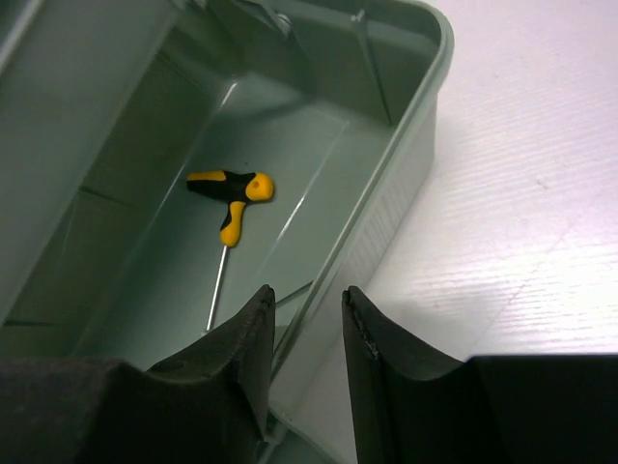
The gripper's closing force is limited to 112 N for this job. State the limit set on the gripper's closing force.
112 N
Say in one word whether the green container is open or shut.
Open
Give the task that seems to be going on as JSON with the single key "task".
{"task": "gripping the wall of a green bin"}
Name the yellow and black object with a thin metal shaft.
A T-handle tool
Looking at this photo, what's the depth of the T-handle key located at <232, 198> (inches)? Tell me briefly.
Somewhere near 9.8 in.
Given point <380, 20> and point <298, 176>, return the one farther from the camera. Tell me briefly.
Point <298, 176> is the farther one.
